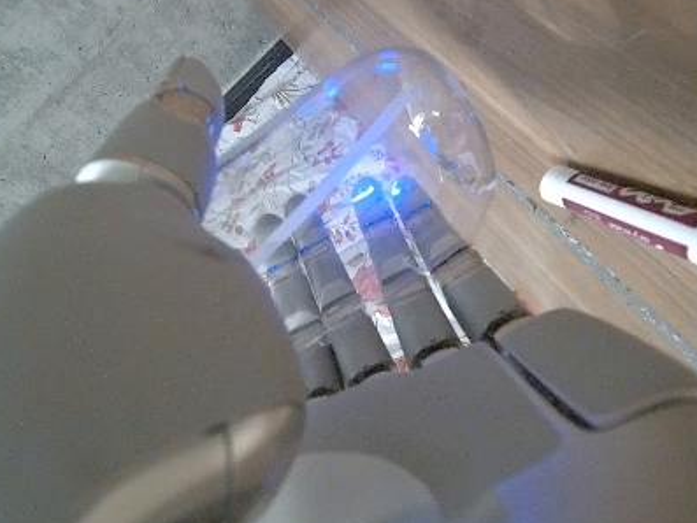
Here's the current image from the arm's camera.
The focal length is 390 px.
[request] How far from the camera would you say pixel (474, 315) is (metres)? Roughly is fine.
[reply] 0.10 m.
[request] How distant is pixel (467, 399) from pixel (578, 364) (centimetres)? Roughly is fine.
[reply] 2 cm.
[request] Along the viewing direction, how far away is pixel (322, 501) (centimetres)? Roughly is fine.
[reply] 6 cm.
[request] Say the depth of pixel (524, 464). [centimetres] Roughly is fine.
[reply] 6 cm.
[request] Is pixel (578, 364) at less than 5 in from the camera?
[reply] Yes.
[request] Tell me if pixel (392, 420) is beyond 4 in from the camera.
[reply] No.
